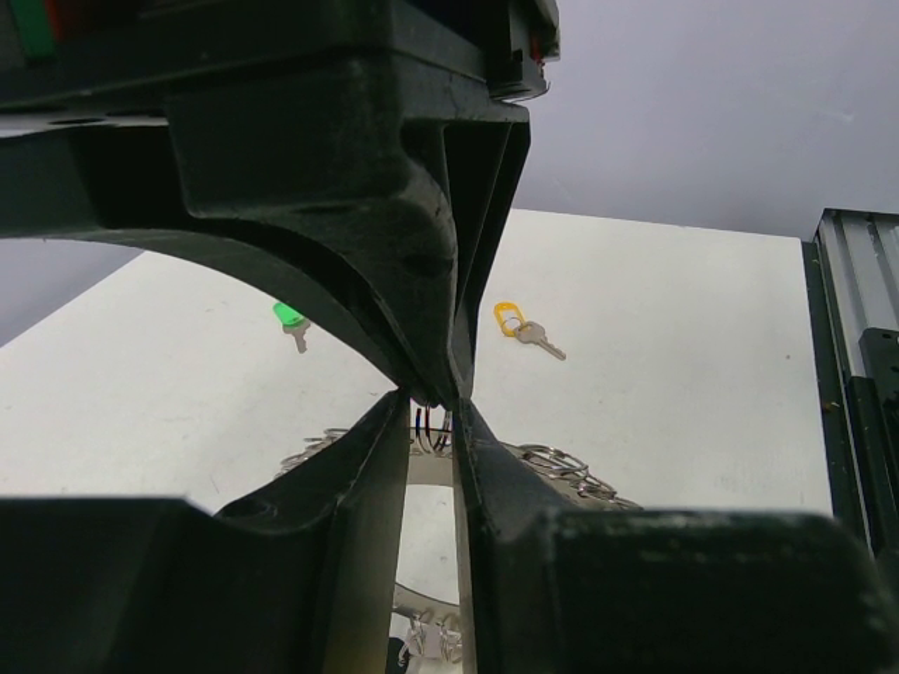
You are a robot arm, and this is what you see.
Fingertips to the yellow-orange key: how far? Answer in millimetres. Just the number. Answer: 362
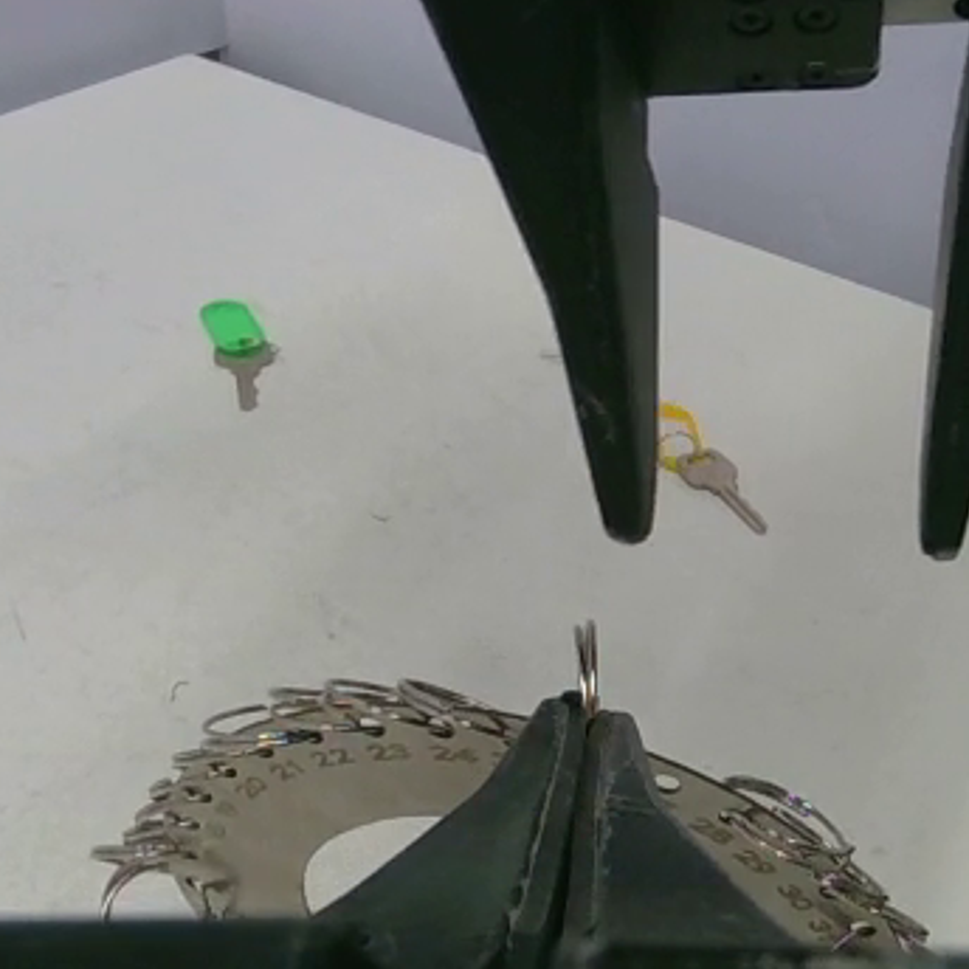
Fingertips to the grey key at (708, 471): how far? Answer in millimetres. Just the number. Answer: 344
